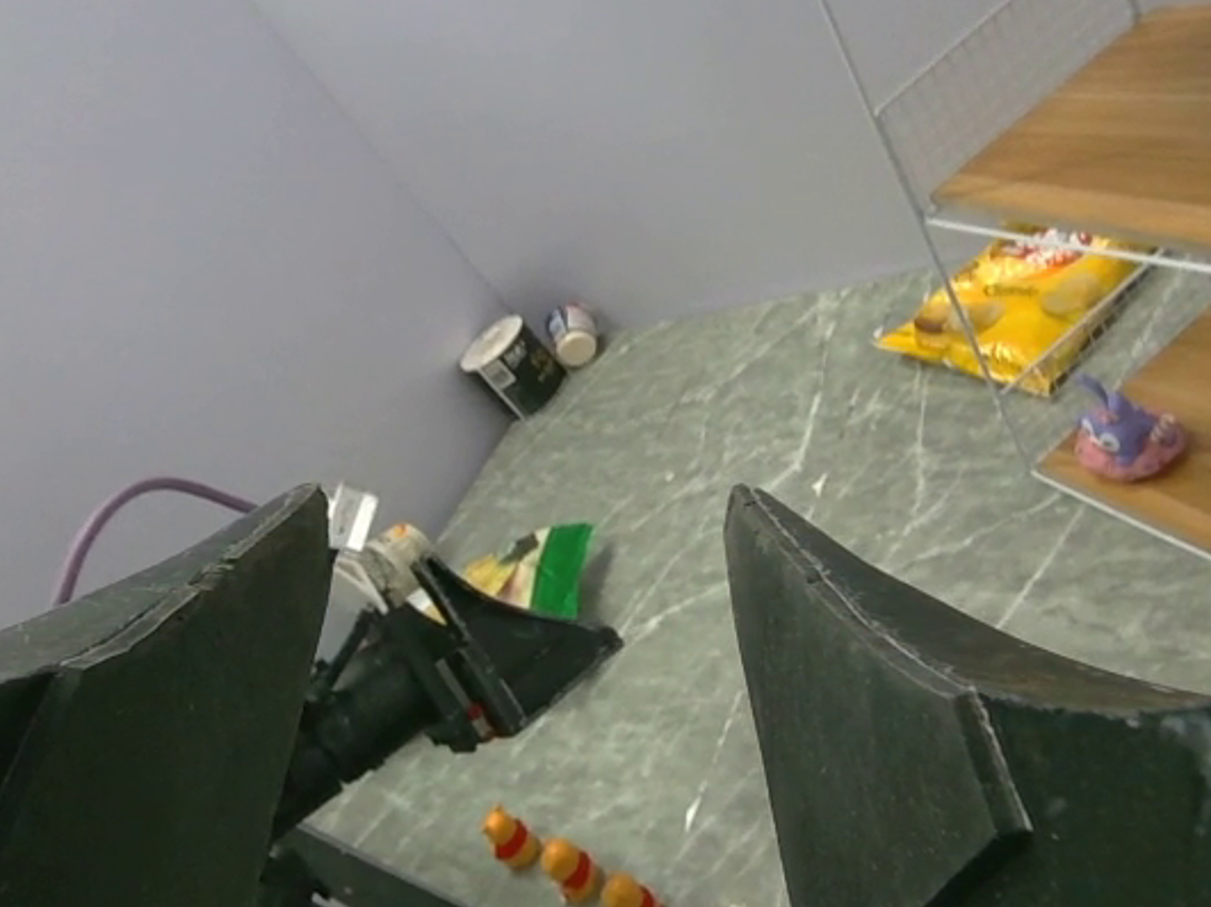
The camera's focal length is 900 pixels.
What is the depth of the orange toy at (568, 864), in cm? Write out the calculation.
Physical span ≈ 4.7 cm
Edges: (552, 841), (590, 896)
Apparent span = sqrt((590 - 552)^2 + (896 - 841)^2) = 67 px
Distance from the camera = focal length * physical span / apparent span = 900 * 4.7 / 67 = 63.1 cm
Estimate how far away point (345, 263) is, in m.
1.106
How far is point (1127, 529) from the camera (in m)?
0.588
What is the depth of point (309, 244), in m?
1.073
